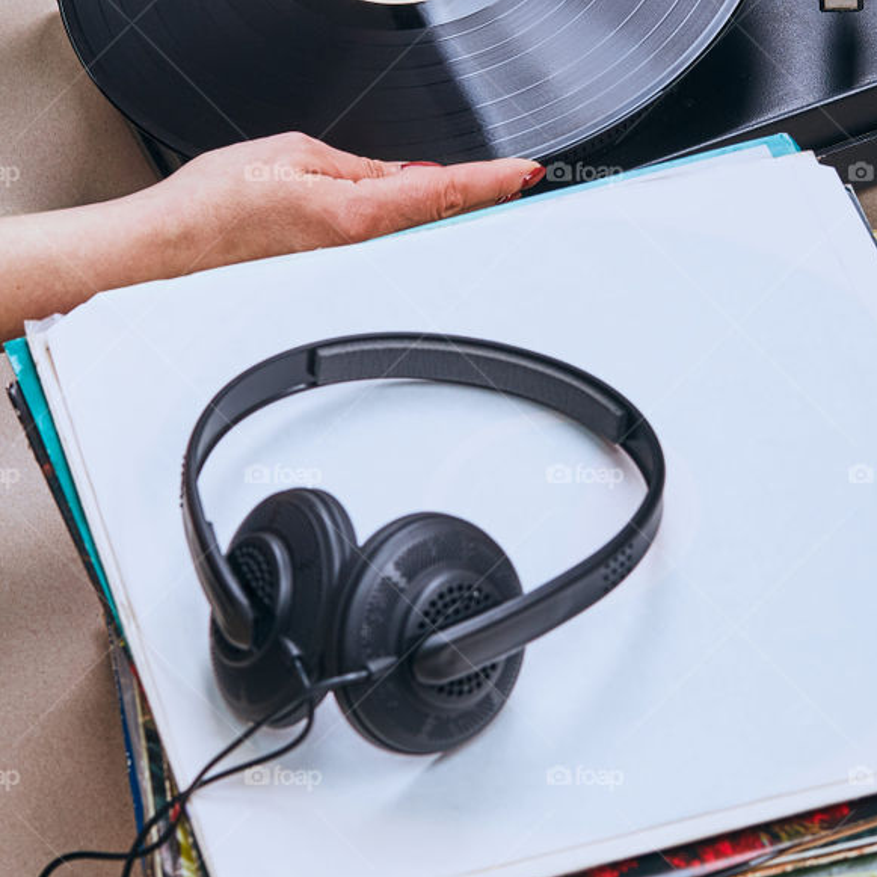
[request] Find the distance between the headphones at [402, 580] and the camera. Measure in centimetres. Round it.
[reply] Approximately 76 cm.
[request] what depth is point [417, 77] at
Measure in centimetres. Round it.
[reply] Approximately 100 cm.
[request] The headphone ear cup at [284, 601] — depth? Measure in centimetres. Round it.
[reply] Approximately 76 cm.
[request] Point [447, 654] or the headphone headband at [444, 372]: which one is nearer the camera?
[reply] Point [447, 654].
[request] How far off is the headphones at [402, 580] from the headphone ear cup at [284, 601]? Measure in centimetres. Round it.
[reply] Approximately 4 cm.
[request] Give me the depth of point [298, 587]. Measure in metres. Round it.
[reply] Approximately 0.76 m.
